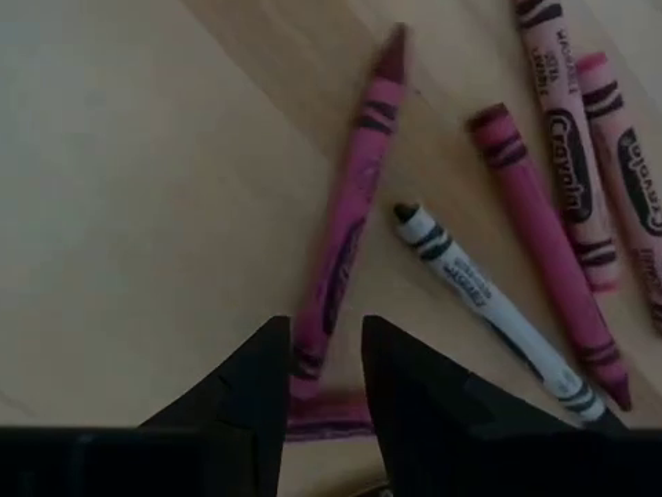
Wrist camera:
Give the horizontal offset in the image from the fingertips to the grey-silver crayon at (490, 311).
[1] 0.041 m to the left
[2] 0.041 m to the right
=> 2
